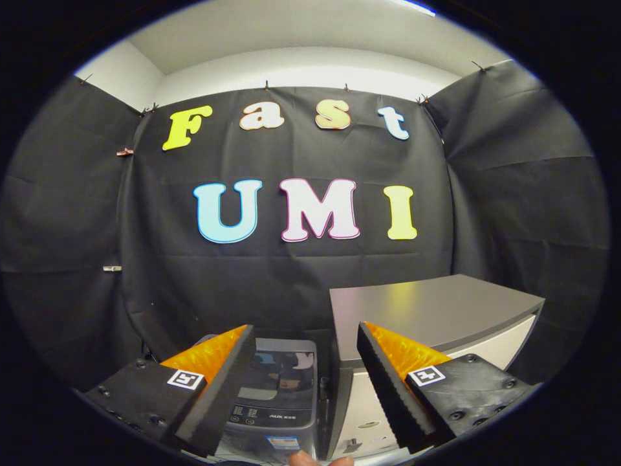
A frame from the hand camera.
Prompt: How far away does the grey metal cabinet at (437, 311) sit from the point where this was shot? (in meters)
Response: Approximately 0.278 m.

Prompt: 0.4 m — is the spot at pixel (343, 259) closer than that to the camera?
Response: No.

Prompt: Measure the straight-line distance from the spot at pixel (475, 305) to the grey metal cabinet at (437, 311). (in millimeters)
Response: Approximately 76 mm.

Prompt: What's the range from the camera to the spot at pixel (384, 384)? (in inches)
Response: Approximately 2.9 in.

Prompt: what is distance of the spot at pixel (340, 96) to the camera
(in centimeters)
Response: Approximately 104.6 cm.

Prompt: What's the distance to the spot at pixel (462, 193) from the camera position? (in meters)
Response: Approximately 0.872 m.

